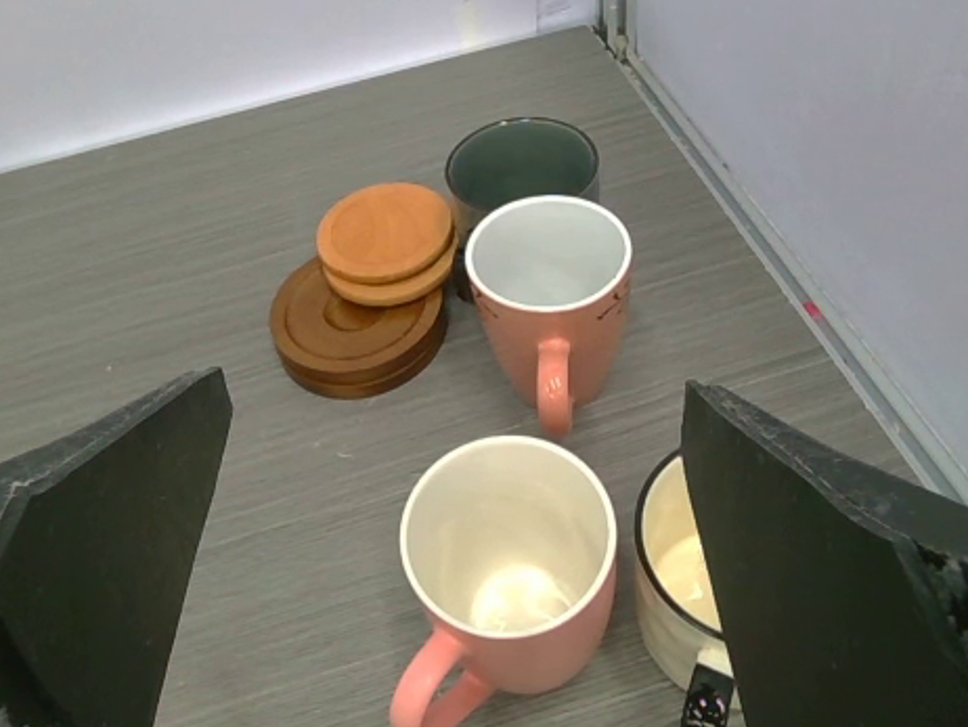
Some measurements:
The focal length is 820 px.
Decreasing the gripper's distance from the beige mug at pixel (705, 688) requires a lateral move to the right.
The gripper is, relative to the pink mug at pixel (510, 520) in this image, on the left.
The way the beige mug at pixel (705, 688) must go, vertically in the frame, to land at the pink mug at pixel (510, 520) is up.
